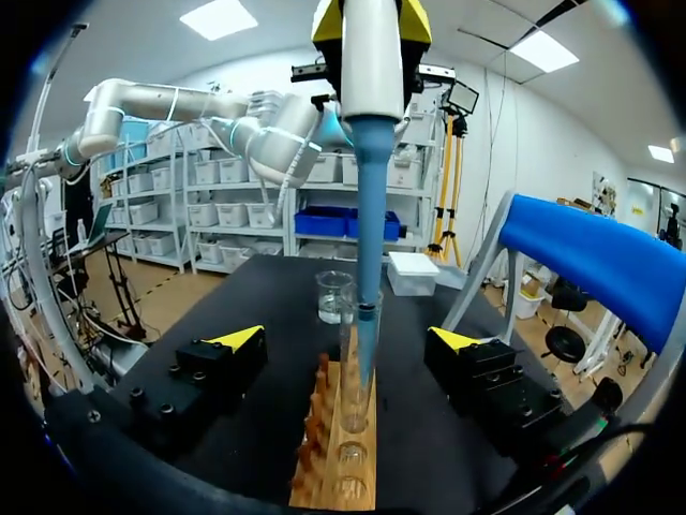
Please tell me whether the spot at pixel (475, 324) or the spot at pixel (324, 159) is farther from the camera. spot at pixel (324, 159)
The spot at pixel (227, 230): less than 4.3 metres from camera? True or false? True.
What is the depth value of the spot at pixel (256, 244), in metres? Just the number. 2.14
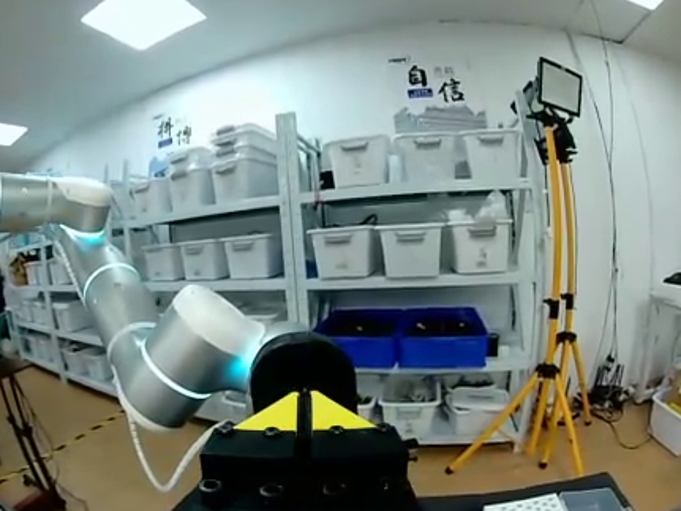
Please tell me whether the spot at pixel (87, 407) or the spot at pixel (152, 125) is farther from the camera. spot at pixel (152, 125)
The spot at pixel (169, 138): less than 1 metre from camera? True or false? False.
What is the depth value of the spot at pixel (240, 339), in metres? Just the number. 0.33
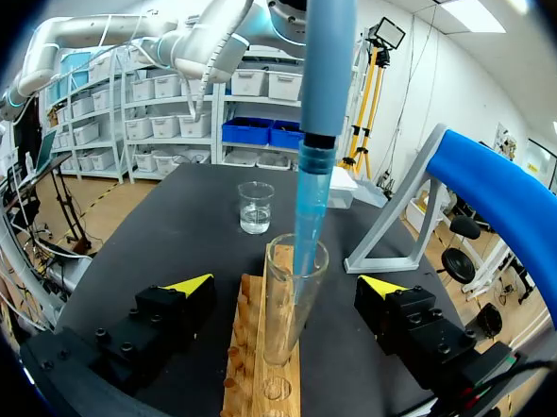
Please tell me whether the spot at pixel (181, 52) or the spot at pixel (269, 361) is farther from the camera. spot at pixel (181, 52)
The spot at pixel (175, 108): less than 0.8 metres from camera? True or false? False.
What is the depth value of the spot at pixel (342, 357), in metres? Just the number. 0.19
